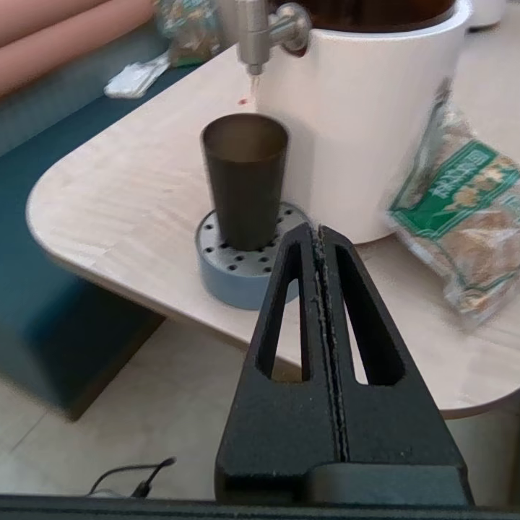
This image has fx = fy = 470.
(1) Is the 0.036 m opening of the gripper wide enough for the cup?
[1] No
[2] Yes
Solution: 1
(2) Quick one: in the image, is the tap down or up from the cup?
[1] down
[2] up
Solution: 2
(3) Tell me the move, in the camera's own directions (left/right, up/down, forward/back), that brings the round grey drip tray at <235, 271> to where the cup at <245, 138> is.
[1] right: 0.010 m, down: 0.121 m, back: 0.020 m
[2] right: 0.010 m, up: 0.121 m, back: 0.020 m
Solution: 2
